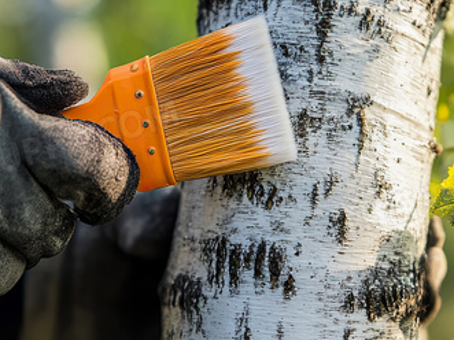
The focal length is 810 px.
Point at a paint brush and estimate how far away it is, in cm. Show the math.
Pixel: (198, 107)
Opposite edges: (66, 115), (280, 93)
Span in the image = √((280 - 66)² + (115 - 93)²) = 215 px
Physical span ≈ 10.5 cm
Depth = focal length · physical span / span in the image = 810 · 10.5 / 215 = 39.6 cm
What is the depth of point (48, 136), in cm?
37.4
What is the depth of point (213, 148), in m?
0.394
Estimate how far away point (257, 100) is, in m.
0.388
